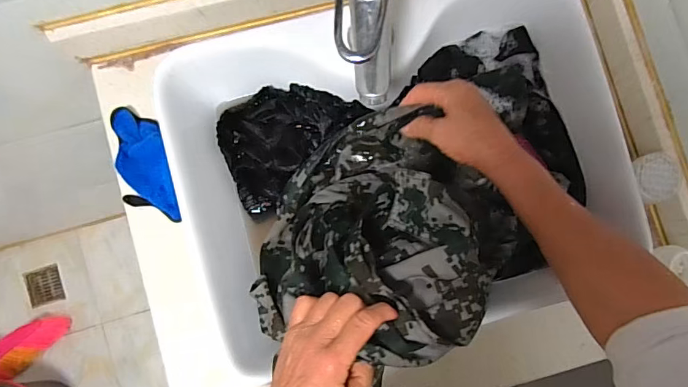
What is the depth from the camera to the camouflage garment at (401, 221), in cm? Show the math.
Opposite edges: (262, 245), (517, 245)
Real size parallel to the image plane ≈ 26.4 cm
Apparent size = 517 - 262 = 255 px
Focal length ≈ 440 px
Depth = focal length * real size / apparent size = 440 * 26.4 / 255 = 45.6 cm
